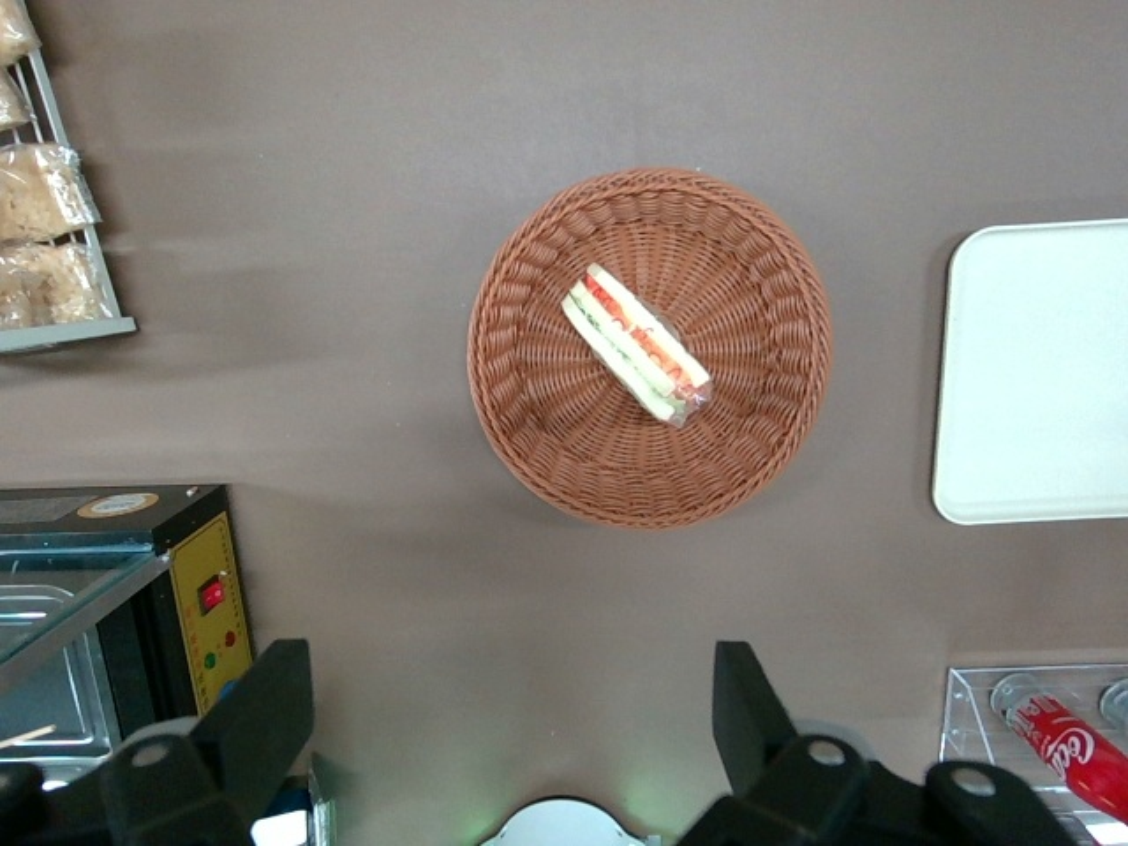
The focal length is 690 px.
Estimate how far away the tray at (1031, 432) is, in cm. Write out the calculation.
True span ≈ 26.5 cm
Edges: (1030, 226), (1030, 520)
Apparent span = 520 - 226 = 294 px
Depth = focal length · true span / apparent span = 690 · 26.5 / 294 = 62.2 cm
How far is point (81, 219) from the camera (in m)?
0.56
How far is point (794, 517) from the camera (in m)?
0.64
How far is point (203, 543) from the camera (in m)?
0.60
